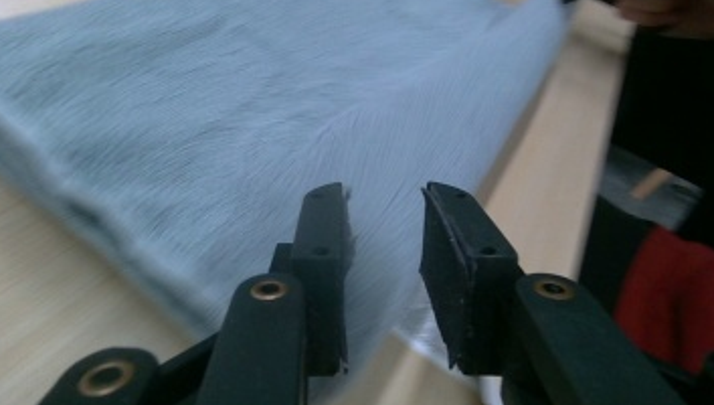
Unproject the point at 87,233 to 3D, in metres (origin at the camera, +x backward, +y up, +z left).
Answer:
(-0.150, -0.011, 0.094)

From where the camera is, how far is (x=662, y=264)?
0.319m

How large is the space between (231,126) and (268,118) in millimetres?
20

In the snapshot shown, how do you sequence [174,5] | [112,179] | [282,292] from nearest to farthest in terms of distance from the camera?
[282,292] < [112,179] < [174,5]

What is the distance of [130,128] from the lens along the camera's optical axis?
0.186m

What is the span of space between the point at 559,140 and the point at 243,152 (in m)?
0.219

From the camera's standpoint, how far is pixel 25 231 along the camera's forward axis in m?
0.155

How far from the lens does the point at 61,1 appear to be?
250mm

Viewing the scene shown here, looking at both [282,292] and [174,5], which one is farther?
[174,5]

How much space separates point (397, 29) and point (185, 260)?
0.250m

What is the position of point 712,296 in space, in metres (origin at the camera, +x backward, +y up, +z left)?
(-0.274, -0.057, -0.216)

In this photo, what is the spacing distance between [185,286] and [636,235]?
33.8 centimetres

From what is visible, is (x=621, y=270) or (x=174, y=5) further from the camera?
(x=621, y=270)

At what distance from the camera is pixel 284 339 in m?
0.058

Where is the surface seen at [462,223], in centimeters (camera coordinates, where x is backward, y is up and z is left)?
(-8.6, -0.4, -2.0)

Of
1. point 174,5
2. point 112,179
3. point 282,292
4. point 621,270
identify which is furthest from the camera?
point 621,270

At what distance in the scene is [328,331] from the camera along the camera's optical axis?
0.077 m

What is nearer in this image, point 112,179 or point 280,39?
point 112,179

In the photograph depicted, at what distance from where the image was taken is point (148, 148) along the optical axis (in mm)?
184

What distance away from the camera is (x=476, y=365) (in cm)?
8.1

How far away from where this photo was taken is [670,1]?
33.1 cm

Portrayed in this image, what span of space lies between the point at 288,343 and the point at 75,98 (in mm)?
179

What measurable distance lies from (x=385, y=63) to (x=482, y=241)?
235 millimetres
